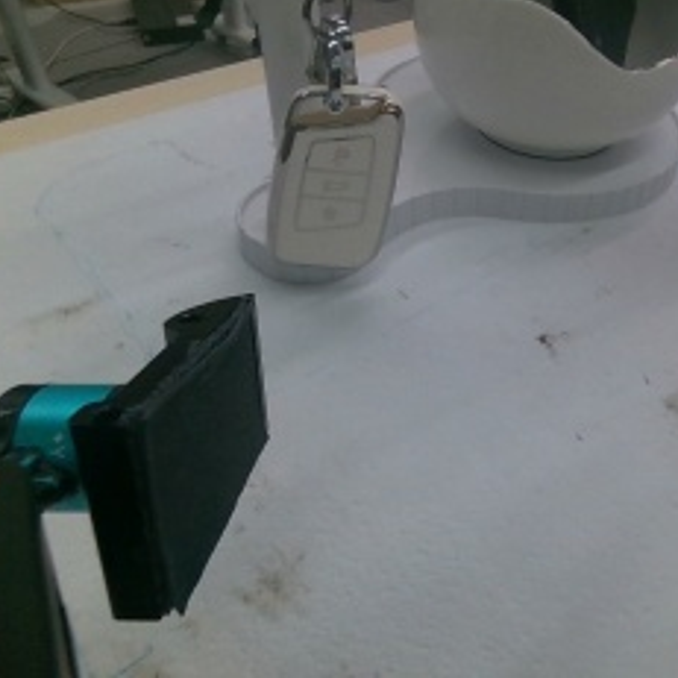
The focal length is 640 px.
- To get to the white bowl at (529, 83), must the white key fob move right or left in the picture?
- right
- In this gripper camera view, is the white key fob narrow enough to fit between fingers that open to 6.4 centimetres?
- yes
